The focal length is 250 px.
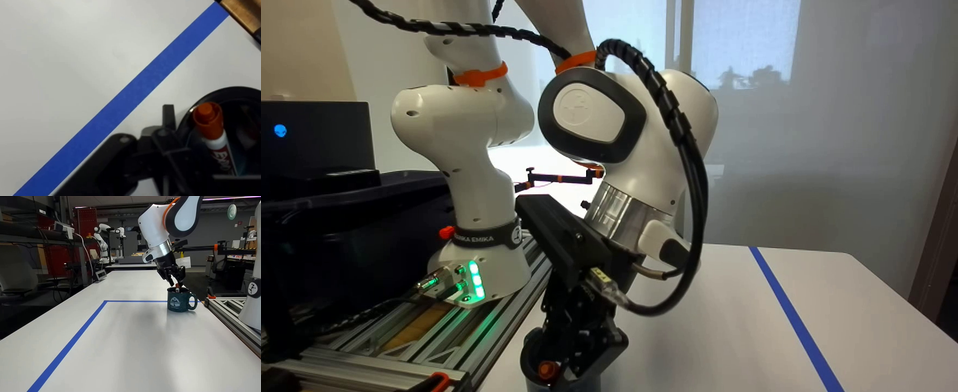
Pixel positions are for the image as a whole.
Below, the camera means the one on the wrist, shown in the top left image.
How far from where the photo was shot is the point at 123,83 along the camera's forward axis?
271mm

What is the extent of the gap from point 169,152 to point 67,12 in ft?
0.755

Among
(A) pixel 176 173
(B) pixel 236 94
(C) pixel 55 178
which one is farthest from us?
(C) pixel 55 178

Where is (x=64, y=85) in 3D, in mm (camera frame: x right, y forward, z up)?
(-68, 271, 14)

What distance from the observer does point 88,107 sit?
267 millimetres

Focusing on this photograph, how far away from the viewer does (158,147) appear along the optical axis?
0.113m

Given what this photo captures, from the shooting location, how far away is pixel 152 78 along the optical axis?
0.271 m

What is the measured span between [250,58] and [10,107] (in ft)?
0.866

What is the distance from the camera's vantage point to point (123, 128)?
0.264 meters

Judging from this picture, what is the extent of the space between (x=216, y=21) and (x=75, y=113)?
188 mm

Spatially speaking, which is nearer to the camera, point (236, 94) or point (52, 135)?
point (236, 94)

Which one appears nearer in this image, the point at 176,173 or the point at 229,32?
the point at 176,173

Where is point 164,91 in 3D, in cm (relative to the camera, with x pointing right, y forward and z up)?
(3.8, 26.9, 0.7)

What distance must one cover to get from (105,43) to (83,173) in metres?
0.199

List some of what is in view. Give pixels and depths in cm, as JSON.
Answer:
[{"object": "marker", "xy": [212, 129], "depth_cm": 15.9}]

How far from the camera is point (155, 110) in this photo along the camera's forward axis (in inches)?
10.50

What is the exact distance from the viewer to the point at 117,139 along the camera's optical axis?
11.8cm

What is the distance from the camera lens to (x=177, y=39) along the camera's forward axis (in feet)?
0.912
